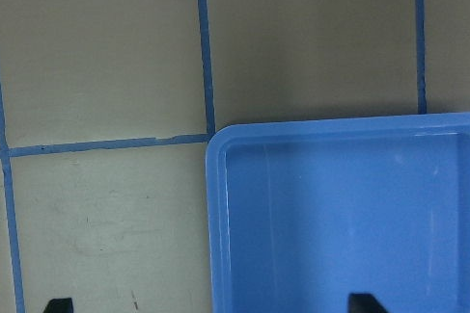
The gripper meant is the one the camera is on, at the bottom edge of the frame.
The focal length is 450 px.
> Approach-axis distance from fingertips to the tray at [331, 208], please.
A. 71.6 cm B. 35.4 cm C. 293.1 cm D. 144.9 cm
B
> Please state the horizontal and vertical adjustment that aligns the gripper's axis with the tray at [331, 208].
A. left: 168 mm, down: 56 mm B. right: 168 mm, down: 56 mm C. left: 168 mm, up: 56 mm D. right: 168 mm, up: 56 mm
B
